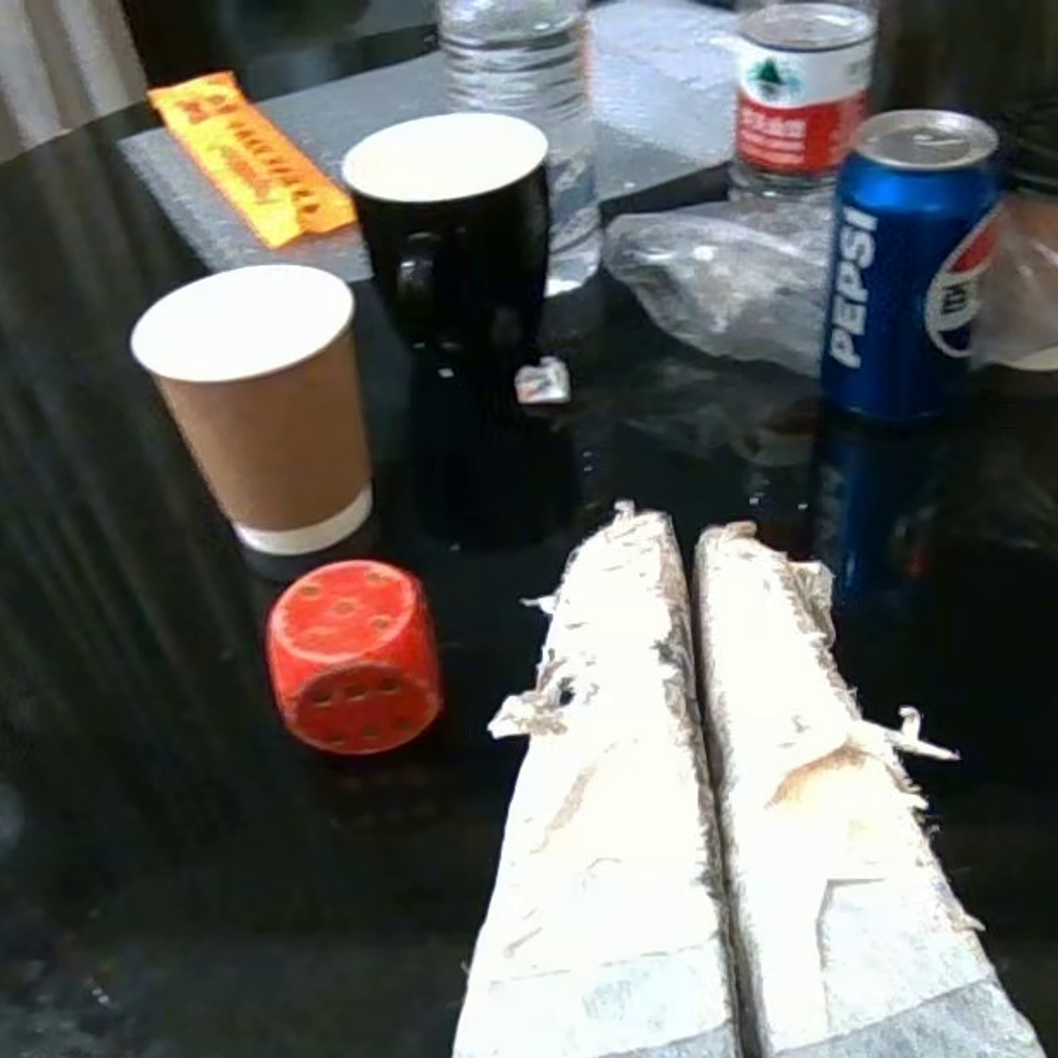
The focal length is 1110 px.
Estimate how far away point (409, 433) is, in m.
0.518
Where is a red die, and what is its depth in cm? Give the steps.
Position in the image: (355, 657)
Opposite edges: (340, 560), (365, 755)
Apparent size = √((365 − 340)² + (755 − 560)²) = 197 px
True size ≈ 6.7 cm
Distance = focal length × true size ÷ apparent size = 1110 × 6.7 ÷ 197 = 37.8 cm
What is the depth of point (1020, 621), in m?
0.409
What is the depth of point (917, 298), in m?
0.449
